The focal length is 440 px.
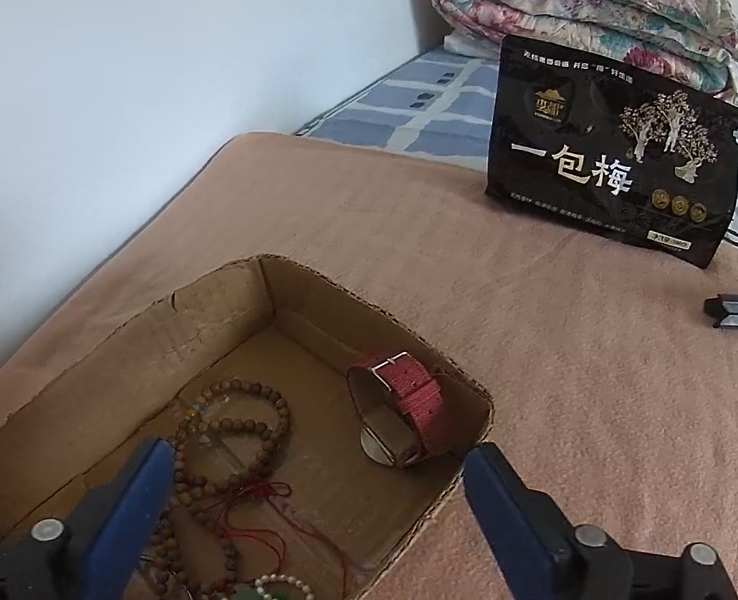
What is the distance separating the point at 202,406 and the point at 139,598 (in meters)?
0.116

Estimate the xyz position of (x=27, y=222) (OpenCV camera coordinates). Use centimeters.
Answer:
(-28.0, -6.9, 28.2)

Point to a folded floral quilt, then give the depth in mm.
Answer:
(590, 3), 685 mm

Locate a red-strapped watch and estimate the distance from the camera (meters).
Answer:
(404, 412), 0.180 meters

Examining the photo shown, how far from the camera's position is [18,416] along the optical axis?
16.9cm

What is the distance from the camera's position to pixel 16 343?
11.60 inches

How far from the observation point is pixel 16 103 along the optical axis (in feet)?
0.783

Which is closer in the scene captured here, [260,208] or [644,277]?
[644,277]

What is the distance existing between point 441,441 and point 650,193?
0.293 meters

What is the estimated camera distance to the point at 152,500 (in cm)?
8.8

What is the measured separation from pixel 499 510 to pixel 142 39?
0.450 meters

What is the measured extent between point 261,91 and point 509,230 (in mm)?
358

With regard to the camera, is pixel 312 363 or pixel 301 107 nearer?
pixel 312 363

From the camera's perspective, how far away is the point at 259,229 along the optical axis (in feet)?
1.232

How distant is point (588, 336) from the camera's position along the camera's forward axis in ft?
0.911

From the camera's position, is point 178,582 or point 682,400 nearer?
point 178,582

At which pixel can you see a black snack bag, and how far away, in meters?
[612,161], 0.321 meters

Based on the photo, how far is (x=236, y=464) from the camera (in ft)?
0.701

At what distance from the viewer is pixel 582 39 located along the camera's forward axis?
738 mm

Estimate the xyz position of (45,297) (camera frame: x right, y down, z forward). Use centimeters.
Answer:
(-28.5, -0.5, 31.5)

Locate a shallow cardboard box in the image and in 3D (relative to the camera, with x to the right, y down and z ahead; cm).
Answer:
(232, 283), at (-7.9, -1.0, 24.9)
